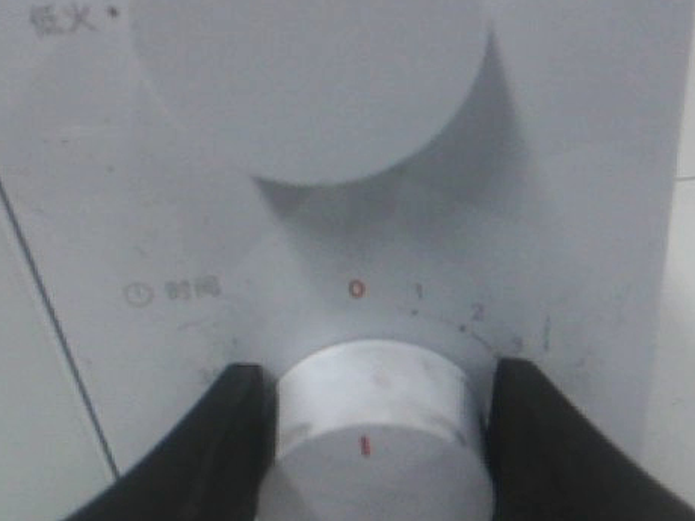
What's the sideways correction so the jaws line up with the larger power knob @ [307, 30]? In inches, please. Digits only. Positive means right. -0.3
